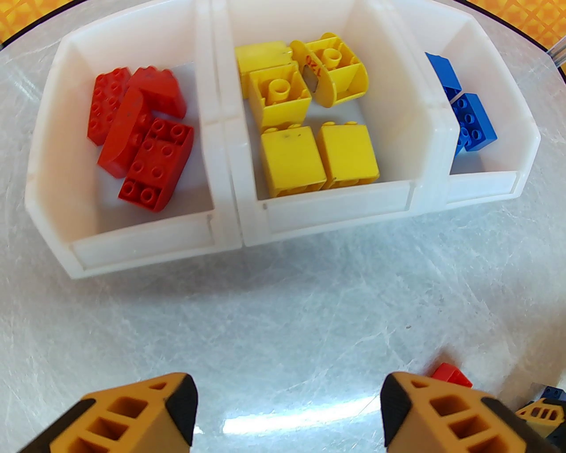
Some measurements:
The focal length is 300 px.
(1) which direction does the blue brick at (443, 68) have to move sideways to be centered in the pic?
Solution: Left.
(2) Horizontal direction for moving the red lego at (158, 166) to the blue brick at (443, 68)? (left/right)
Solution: Right.
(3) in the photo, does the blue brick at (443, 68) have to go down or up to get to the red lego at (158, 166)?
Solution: Down.
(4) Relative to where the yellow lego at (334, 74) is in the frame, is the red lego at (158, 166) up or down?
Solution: Down.
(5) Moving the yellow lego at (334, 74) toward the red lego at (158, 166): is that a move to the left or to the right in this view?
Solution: Left.
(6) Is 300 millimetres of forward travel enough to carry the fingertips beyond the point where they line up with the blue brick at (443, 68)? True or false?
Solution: True.
